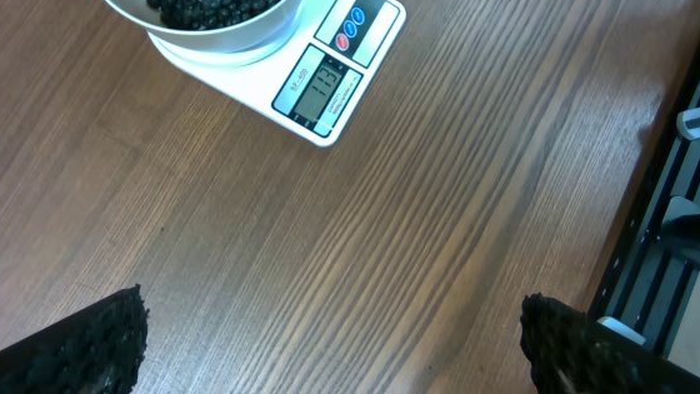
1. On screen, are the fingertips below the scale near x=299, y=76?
Yes.
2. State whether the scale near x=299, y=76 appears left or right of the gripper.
For the scale near x=299, y=76, it's left.
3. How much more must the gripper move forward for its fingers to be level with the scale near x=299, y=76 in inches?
Approx. 10.7 inches.
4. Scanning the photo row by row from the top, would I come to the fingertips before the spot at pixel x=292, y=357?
Yes.
